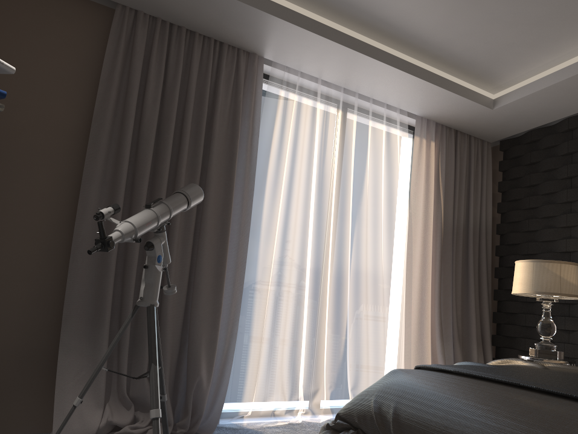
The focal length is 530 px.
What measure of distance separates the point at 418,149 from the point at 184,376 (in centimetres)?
262

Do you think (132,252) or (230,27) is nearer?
(132,252)

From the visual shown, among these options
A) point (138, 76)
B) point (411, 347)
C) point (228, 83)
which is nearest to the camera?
point (138, 76)

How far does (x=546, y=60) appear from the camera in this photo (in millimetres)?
3631

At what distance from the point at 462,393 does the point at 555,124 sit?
10.7 ft

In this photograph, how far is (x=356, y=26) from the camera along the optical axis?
356 cm

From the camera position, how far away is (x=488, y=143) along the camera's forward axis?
4959 millimetres

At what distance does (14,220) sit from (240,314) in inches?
54.5

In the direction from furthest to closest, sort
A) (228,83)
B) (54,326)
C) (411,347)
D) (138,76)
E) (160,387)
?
(411,347)
(228,83)
(138,76)
(54,326)
(160,387)

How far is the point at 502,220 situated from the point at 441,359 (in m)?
1.43

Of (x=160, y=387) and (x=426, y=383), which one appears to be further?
(x=160, y=387)

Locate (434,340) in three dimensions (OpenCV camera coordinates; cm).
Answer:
(120, 102, 430)

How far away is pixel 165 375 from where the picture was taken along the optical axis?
10.2ft

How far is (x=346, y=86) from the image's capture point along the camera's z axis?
13.4 feet

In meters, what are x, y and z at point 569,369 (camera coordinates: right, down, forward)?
(1.23, 0.67, 2.22)

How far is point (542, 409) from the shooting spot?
1.51 m

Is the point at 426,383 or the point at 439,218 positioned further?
the point at 439,218

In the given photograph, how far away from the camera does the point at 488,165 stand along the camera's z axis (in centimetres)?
492

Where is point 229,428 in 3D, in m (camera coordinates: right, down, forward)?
(-0.37, 1.33, 3.42)

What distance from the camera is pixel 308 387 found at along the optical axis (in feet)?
12.5

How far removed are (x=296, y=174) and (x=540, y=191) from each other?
6.89 ft

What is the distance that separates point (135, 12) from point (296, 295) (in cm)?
212

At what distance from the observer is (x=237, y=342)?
140 inches
